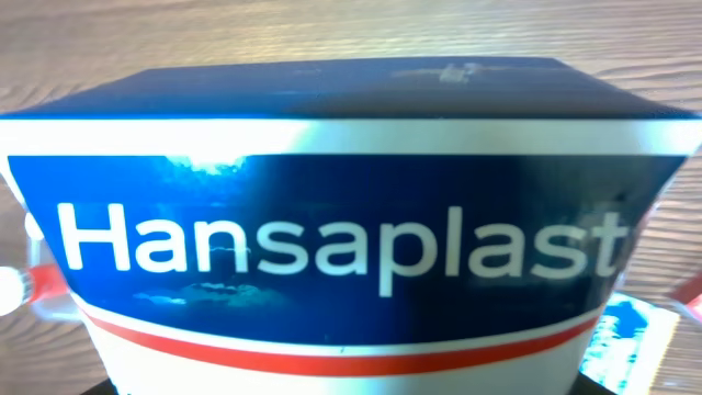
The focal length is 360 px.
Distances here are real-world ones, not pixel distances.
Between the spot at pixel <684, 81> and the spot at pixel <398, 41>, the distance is twenty-five centimetres.
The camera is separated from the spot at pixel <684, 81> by thirty-one centimetres.
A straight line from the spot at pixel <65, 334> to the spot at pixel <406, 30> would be fifty-two centimetres long.
